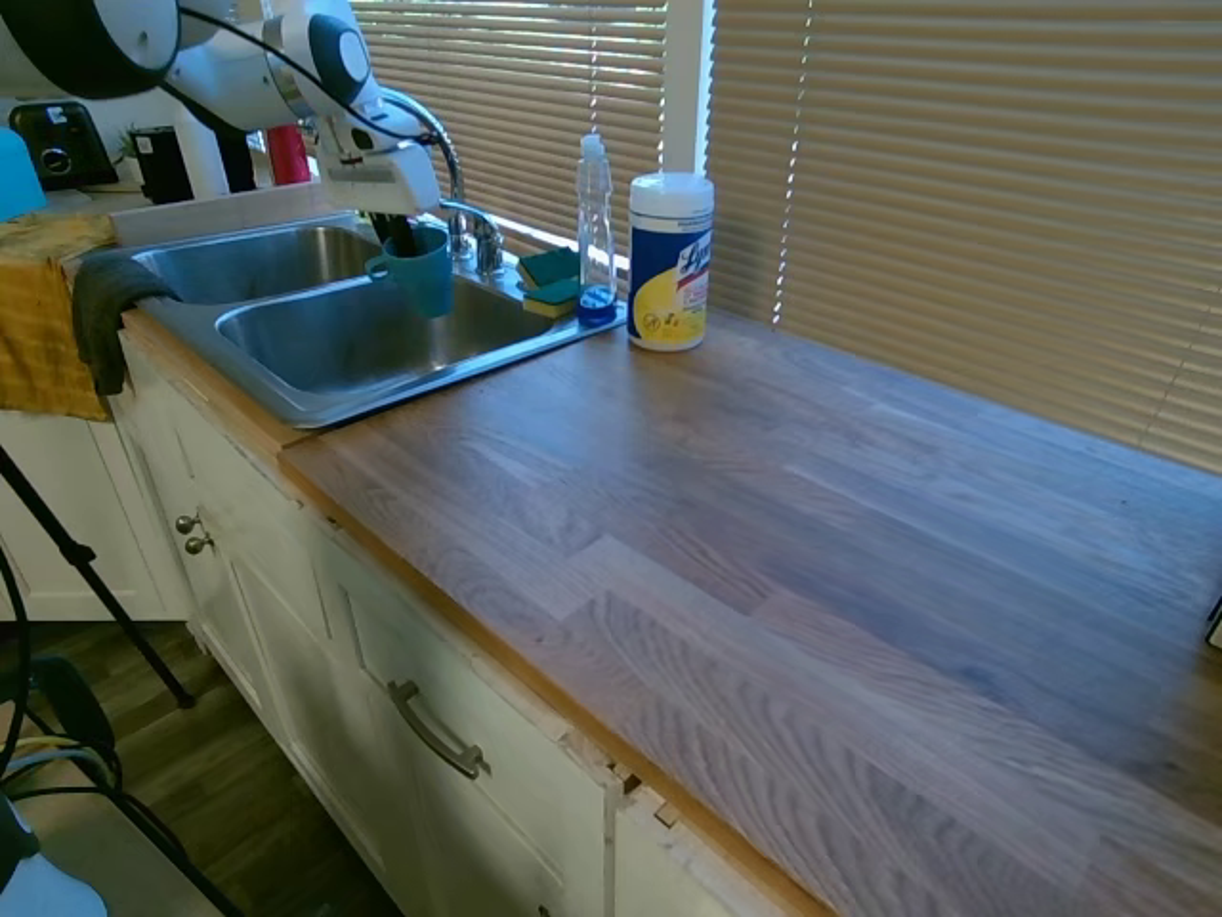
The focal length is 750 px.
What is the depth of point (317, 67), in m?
0.737
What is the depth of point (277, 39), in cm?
73.1
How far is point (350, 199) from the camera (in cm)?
96.0
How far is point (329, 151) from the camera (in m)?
0.882
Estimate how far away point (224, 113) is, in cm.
76.1
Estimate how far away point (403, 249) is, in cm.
96.7
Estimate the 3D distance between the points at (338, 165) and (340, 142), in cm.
8.1
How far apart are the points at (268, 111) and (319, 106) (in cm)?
5.2
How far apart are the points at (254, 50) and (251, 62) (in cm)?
1.1
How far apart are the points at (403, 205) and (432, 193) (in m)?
0.039
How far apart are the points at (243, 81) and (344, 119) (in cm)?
12.3
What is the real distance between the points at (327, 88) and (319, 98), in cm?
1.4
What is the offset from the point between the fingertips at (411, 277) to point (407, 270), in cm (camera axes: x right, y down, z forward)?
0.0, -0.5, -2.0
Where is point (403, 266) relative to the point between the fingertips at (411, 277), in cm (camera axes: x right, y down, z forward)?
-0.4, -0.9, -2.3
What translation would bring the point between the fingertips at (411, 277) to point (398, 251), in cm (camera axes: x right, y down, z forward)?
-0.8, -2.6, -3.5
